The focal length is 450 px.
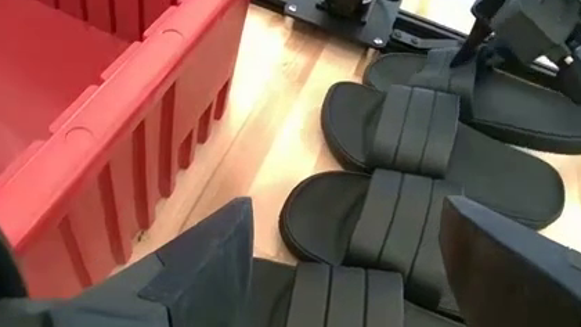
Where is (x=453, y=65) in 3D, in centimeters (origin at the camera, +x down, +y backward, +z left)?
(-10.1, -45.3, -16.9)

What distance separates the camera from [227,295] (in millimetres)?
85

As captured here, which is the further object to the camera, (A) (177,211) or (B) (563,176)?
(B) (563,176)

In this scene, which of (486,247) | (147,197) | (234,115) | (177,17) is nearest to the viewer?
(486,247)

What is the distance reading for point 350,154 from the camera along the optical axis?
16.04 inches

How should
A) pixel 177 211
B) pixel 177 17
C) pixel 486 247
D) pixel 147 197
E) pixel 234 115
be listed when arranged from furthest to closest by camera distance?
pixel 234 115 > pixel 177 211 > pixel 147 197 > pixel 177 17 > pixel 486 247

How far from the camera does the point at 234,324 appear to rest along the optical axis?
91mm

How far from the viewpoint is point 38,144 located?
0.523ft

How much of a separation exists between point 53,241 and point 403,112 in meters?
0.306

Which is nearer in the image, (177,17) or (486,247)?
(486,247)

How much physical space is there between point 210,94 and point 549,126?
354 millimetres

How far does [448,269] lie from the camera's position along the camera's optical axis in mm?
100

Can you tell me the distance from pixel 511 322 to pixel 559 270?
0.015m

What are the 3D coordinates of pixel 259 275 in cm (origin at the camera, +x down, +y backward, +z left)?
(8.0, -33.1, 2.2)

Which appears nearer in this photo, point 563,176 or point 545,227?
point 545,227

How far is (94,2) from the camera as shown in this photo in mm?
432

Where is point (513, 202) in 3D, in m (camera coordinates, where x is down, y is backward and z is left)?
(0.036, -0.403, -0.204)

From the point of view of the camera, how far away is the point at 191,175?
1.305ft

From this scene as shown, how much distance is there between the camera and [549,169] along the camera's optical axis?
1.407 feet

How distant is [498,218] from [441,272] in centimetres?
24.9

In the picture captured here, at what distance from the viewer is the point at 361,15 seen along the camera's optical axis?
0.524 meters

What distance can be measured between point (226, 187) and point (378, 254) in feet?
0.475

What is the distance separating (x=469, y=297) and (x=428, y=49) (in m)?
0.470
